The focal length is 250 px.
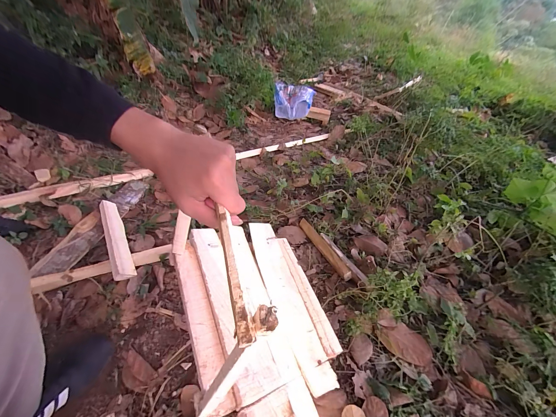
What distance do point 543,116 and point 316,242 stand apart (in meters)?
2.123

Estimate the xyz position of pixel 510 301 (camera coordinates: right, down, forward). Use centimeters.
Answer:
(67.2, 26.8, 73.6)

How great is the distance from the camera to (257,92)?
1579 mm

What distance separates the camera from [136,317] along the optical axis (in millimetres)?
626

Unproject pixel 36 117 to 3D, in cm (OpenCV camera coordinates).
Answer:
(-26.6, -10.0, 28.0)

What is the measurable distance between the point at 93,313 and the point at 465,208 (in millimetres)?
1220

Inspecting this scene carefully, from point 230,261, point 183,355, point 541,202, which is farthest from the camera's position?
point 541,202

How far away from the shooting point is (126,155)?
110.9 cm

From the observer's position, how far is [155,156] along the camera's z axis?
0.263 m

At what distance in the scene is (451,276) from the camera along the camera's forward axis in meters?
0.806

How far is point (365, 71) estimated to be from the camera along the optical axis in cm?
243.8

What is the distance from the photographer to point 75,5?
1.501m

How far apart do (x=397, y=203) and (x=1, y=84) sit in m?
1.088

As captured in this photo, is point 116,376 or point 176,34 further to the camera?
point 176,34

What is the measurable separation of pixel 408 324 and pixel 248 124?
1318 mm

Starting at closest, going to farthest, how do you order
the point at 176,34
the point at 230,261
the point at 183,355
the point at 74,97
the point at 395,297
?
the point at 230,261
the point at 74,97
the point at 183,355
the point at 395,297
the point at 176,34

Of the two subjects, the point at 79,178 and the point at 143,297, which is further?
the point at 79,178

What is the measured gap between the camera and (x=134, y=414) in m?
0.496

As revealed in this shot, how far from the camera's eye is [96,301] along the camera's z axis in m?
0.632

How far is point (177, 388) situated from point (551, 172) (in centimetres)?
107.8

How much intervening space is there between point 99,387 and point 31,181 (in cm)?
76.8

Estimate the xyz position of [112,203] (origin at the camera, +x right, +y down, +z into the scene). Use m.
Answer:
(-0.576, -0.016, 0.889)
